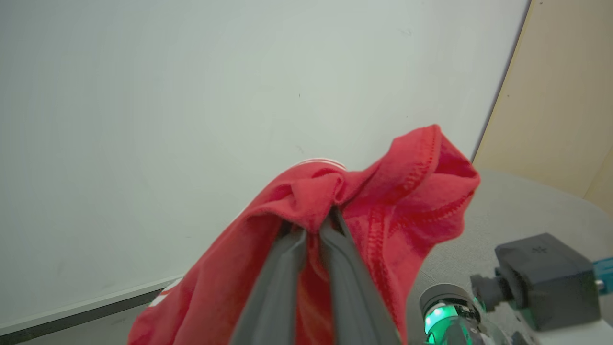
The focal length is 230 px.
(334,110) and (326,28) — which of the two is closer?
(326,28)

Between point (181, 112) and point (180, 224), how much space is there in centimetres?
30.1

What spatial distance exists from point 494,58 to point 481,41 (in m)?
0.231

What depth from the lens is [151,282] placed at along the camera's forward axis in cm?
64.8

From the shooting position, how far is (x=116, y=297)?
60.1 centimetres

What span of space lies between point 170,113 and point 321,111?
43.3 centimetres

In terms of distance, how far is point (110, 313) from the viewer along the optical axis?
23.72 inches

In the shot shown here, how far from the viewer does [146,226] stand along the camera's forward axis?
587mm

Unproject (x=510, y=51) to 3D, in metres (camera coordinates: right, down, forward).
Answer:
(1.244, -0.805, 1.357)

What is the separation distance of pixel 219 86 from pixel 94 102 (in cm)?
25.2

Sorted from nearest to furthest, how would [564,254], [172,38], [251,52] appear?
[564,254]
[172,38]
[251,52]

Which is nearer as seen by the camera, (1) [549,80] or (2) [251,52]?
(2) [251,52]

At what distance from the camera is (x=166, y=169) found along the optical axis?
565 mm

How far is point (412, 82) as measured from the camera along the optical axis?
0.950 m

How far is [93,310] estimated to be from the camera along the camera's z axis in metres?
0.574

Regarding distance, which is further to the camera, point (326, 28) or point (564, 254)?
point (326, 28)

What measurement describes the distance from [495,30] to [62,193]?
1.858 metres

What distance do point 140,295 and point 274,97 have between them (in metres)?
0.672

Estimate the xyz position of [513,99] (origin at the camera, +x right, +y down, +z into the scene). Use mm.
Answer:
(1166, -470, 1268)

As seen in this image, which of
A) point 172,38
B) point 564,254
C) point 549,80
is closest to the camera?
point 564,254

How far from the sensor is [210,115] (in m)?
0.578

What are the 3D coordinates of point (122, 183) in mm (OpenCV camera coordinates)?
(-423, 2, 523)

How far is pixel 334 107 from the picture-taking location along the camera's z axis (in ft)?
2.564
